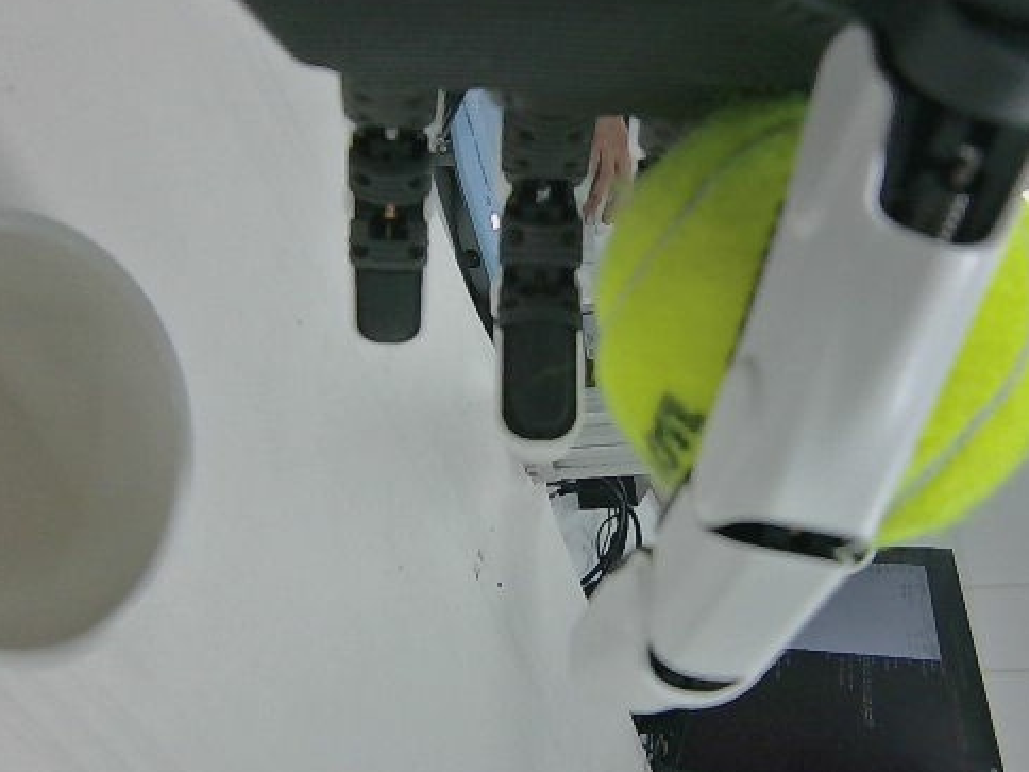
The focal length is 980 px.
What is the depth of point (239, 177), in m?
0.428
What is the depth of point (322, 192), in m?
0.493
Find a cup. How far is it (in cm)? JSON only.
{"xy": [13, 437], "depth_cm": 25.9}
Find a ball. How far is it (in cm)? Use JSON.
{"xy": [989, 358], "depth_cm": 10.5}
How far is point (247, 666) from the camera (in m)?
0.402
